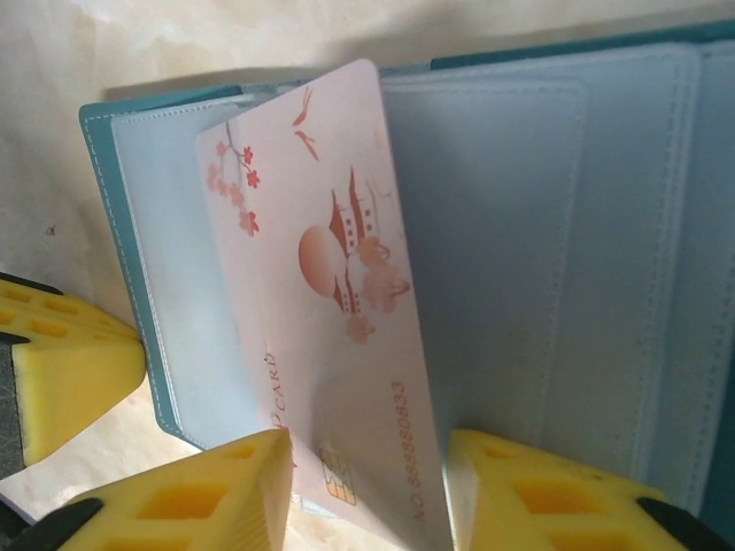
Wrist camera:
### So how far away from us is the pale pink credit card at [333, 299] in this picture?
(a) 9 cm (b) 15 cm
a

### How far is the spot at [702, 233] from the pale pink credit card at [333, 299]?
(a) 6 cm (b) 2 cm (c) 4 cm (d) 1 cm
a

### Find the distance between the spot at [495, 226] and the spot at [645, 118]. Round it.
3 cm.

